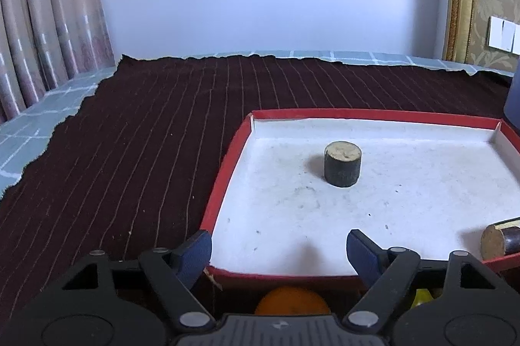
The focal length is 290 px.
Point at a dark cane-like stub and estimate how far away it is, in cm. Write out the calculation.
Position in the image: (342, 164)
Endpoints: (340, 187), (344, 140)
Span in pixels = √((344 - 340)² + (187 - 140)²) = 47 px
Physical span ≈ 4.1 cm
Depth = focal length · physical span / span in pixels = 290 · 4.1 / 47 = 25.3 cm
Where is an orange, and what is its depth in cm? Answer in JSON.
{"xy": [292, 300], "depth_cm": 14.1}
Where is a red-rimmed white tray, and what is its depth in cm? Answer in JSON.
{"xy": [227, 164], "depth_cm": 23.7}
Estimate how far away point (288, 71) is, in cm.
49.1
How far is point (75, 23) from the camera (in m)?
0.802
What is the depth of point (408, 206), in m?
0.227
